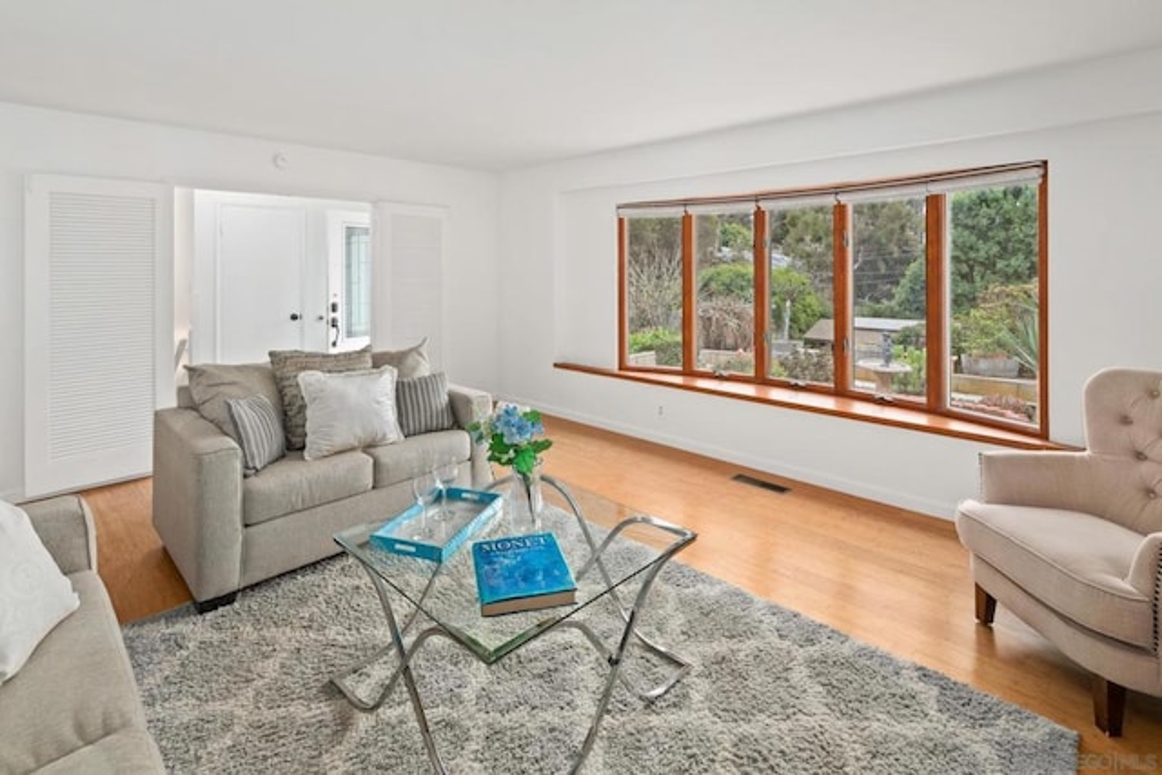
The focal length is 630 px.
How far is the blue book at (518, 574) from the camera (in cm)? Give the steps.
Edges: (475, 583), (570, 569)
Real size: about 27.0 cm
Size in pixels = sqrt((570 - 475)^2 + (583 - 569)^2) = 96 px
Depth = focal length * real size / size in pixels = 630 * 27.0 / 96 = 177.2 cm
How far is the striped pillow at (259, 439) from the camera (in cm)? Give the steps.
Edges: (239, 398), (260, 471)
Real size: about 33.8 cm
Size in pixels = sqrt((260 - 239)^2 + (471 - 398)^2) = 76 px
Depth = focal length * real size / size in pixels = 630 * 33.8 / 76 = 280.2 cm
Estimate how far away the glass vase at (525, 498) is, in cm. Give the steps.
Edges: (537, 463), (541, 530)
Real size: about 22.7 cm
Size in pixels = sqrt((541 - 537)^2 + (530 - 463)^2) = 67 px
Depth = focal length * real size / size in pixels = 630 * 22.7 / 67 = 213.4 cm
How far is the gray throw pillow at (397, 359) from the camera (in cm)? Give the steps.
Edges: (373, 367), (428, 353)
Real size: about 32.8 cm
Size in pixels = sqrt((428 - 373)^2 + (367 - 353)^2) = 57 px
Depth = focal length * real size / size in pixels = 630 * 32.8 / 57 = 362.5 cm
